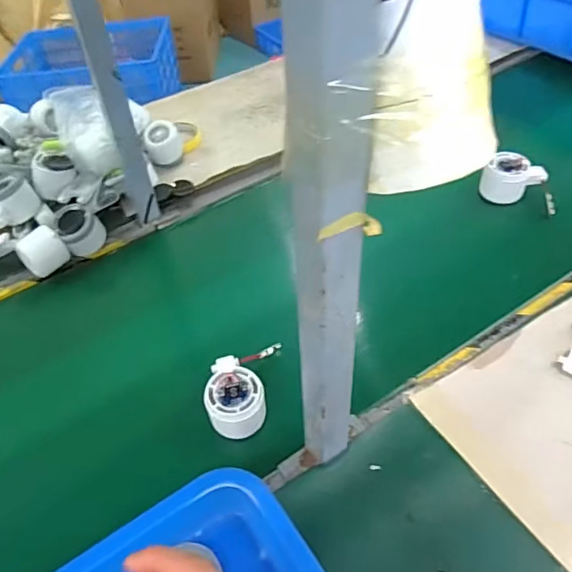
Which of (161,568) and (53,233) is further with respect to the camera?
(53,233)

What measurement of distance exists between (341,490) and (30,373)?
0.50m

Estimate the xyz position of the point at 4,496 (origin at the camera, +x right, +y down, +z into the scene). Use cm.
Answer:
(-43.1, 32.0, 77.9)

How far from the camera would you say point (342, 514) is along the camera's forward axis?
1.542 ft

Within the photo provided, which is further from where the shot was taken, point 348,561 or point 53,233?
point 53,233

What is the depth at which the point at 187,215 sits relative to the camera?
0.80 m

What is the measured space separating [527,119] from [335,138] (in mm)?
895

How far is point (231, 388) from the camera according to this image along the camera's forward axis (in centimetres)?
52.0

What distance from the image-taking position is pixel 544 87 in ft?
3.39

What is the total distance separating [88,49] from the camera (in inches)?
21.65

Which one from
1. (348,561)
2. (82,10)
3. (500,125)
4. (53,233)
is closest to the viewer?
(348,561)

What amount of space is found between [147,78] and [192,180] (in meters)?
1.37

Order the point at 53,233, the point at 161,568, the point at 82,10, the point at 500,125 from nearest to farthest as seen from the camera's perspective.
the point at 161,568
the point at 82,10
the point at 53,233
the point at 500,125

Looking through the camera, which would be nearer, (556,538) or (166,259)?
(556,538)

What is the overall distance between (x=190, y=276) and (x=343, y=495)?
453 millimetres

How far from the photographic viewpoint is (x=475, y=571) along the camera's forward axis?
44.2 centimetres

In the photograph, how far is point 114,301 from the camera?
78.3 cm

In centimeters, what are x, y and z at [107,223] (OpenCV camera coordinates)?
(-27.3, -9.6, 76.7)

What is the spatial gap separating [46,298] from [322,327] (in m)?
0.52

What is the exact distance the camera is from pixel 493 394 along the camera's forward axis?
21.47 inches

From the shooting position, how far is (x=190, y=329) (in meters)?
0.85

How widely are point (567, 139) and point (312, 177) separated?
2.884ft

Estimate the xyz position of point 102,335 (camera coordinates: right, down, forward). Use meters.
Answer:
(-0.285, 0.076, 0.787)
